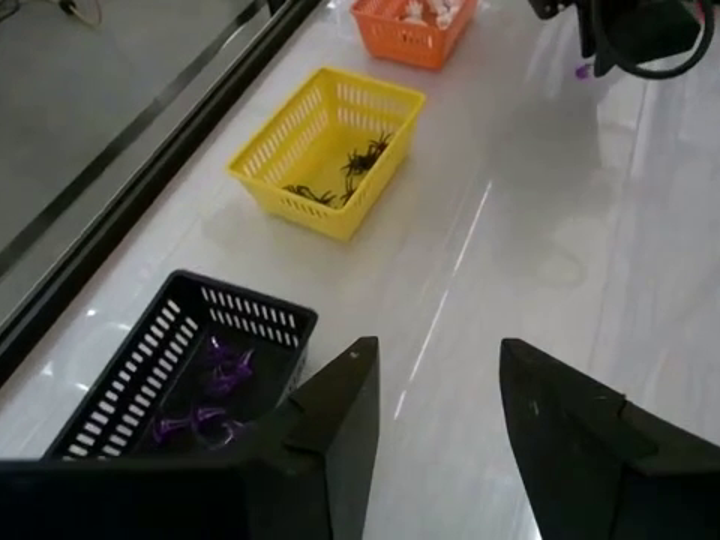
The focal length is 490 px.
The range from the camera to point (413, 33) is 50.0 cm.
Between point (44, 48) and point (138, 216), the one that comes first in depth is point (138, 216).
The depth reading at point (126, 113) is 196.4 cm.
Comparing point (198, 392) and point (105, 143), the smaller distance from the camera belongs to point (198, 392).
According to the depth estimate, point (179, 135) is 49.0 cm from the camera.
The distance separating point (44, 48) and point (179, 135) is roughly 231.5 cm.
